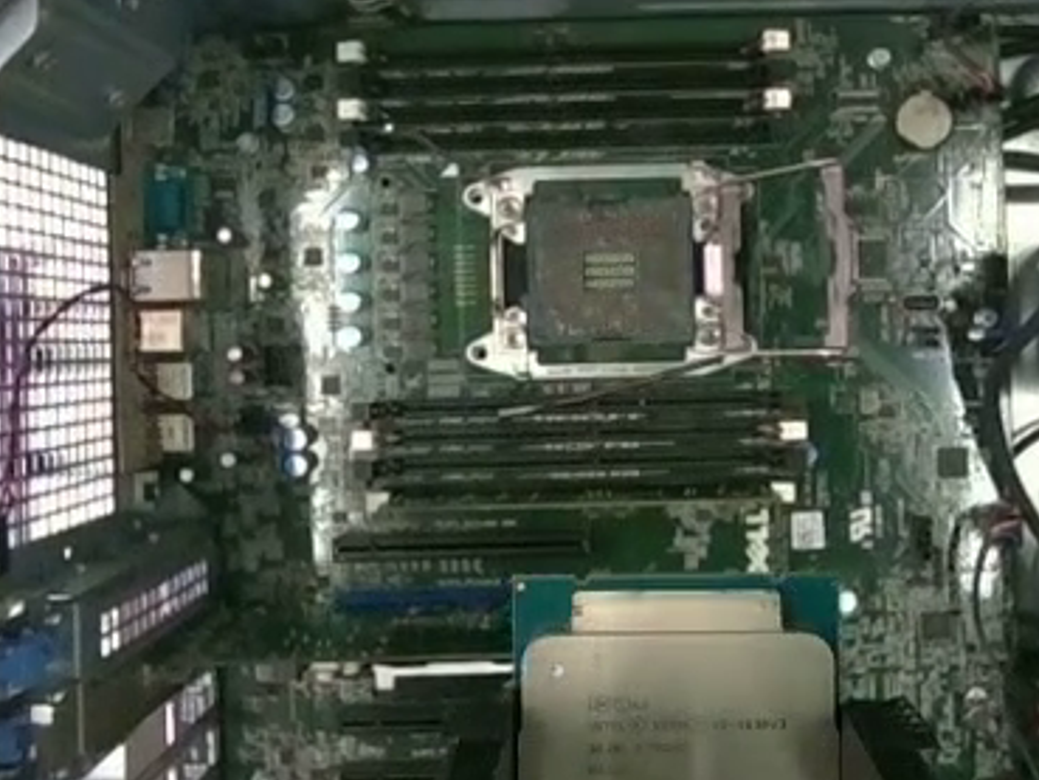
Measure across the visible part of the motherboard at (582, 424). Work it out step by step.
Actual size ≈ 28.5 cm
Opposite edges: (153, 445), (960, 407)
Apparent size = √((960 - 153)² + (445 - 407)²) = 808 px
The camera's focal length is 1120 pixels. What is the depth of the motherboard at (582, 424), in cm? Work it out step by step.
Distance = focal length × actual size / apparent size = 1120 × 28.5 / 808 = 39.5 cm
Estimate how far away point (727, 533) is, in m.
0.400
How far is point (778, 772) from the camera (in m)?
0.146
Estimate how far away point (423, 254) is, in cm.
39.7
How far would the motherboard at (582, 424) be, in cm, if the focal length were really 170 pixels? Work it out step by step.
Distance = focal length × actual size / apparent size = 170 × 28.5 / 808 = 6.0 cm
